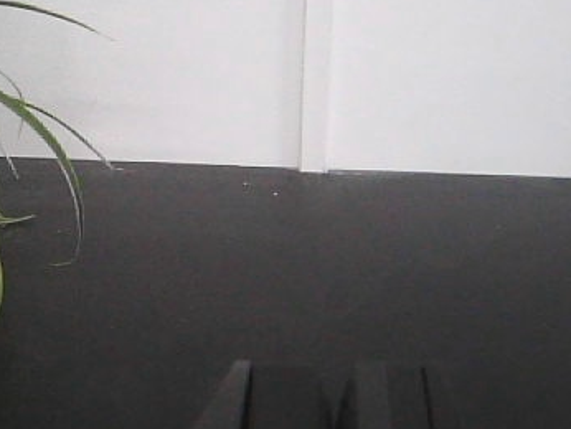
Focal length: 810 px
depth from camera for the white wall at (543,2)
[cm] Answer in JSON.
{"result_cm": 78.4}

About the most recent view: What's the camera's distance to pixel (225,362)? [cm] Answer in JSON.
{"result_cm": 48.1}

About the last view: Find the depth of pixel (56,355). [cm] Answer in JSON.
{"result_cm": 48.4}

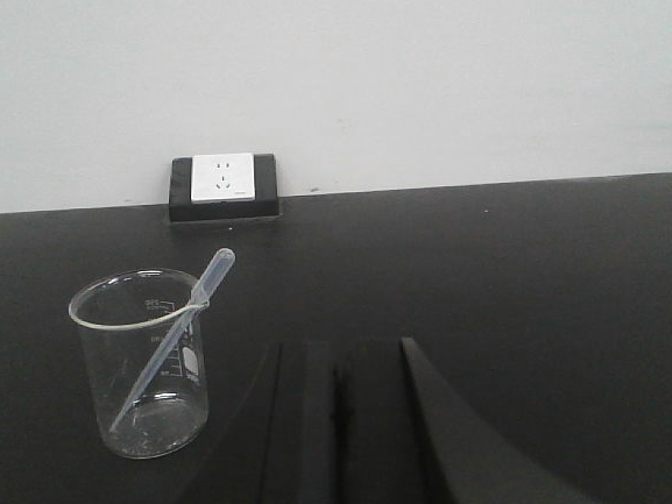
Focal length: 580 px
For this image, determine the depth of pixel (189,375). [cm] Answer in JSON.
{"result_cm": 36.2}

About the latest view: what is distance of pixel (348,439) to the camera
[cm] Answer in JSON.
{"result_cm": 8.9}

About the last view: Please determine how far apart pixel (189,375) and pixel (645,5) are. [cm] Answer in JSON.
{"result_cm": 80.4}

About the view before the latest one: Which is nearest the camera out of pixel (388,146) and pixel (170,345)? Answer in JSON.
{"result": "pixel (170,345)"}

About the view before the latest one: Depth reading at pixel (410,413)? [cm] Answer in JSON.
{"result_cm": 10.2}

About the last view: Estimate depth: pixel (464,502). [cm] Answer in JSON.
{"result_cm": 6.7}

